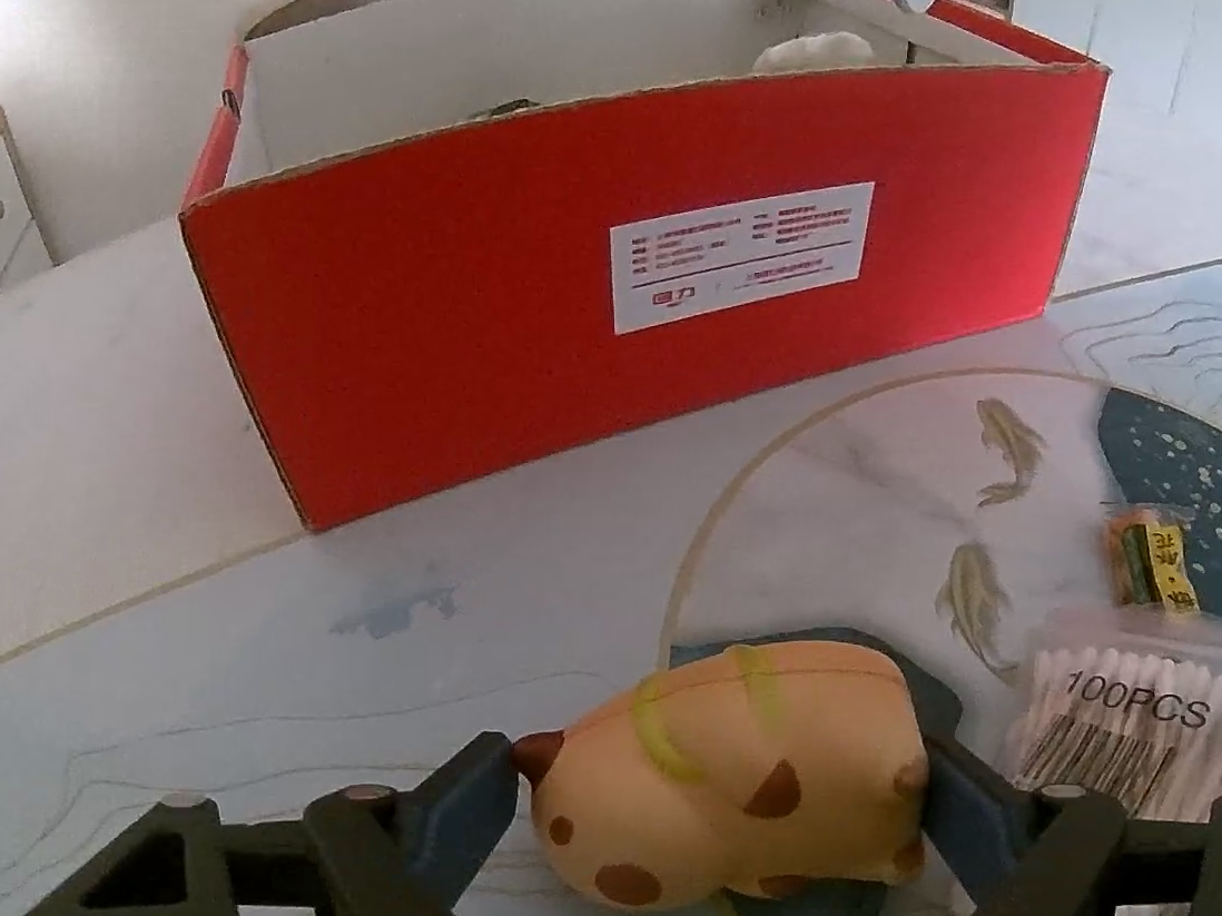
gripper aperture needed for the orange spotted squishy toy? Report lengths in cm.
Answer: 4.2cm
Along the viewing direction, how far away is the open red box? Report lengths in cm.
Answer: 20.7cm
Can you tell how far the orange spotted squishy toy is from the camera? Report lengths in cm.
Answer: 13.0cm
